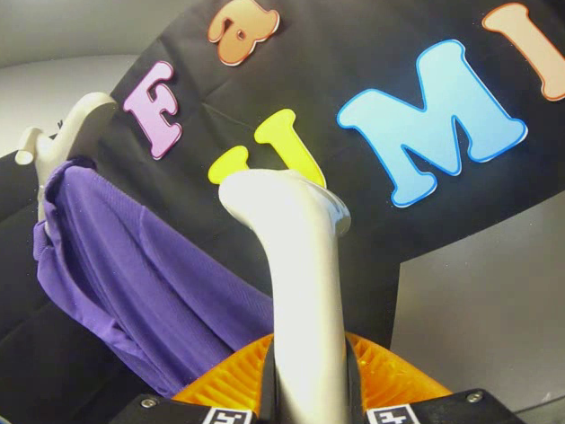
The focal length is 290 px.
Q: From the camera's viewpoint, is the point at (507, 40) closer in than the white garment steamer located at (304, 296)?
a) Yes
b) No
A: b
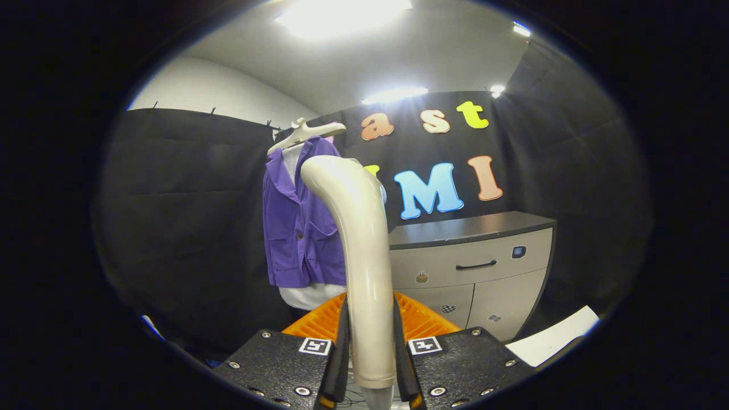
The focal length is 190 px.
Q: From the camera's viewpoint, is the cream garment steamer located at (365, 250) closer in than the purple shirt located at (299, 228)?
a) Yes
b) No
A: a
